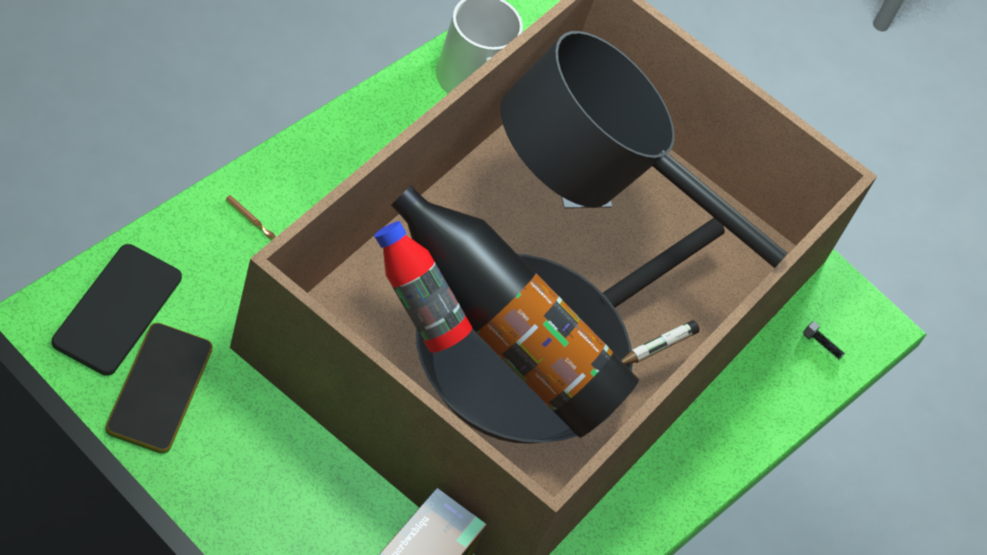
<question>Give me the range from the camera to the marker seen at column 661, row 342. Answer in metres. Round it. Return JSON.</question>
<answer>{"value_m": 2.4}</answer>
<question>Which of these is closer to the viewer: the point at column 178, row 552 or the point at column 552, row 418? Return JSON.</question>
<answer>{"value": "point at column 178, row 552"}</answer>
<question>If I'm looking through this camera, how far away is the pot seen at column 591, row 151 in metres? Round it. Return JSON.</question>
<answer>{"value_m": 2.3}</answer>
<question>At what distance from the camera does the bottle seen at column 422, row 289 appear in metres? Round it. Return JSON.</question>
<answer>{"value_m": 2.2}</answer>
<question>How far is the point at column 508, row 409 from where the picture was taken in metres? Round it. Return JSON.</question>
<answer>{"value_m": 2.4}</answer>
